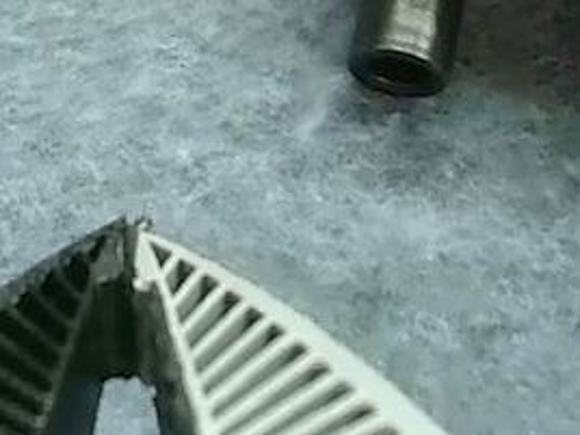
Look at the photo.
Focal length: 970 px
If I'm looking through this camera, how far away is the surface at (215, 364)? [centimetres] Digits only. 10.5
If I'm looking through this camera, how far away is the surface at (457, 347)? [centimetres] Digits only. 17.0
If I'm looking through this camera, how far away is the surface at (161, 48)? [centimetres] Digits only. 17.5
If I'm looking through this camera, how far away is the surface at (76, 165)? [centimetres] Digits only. 16.7
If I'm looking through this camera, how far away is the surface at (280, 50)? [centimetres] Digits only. 17.9
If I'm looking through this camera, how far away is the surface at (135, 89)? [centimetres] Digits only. 17.2
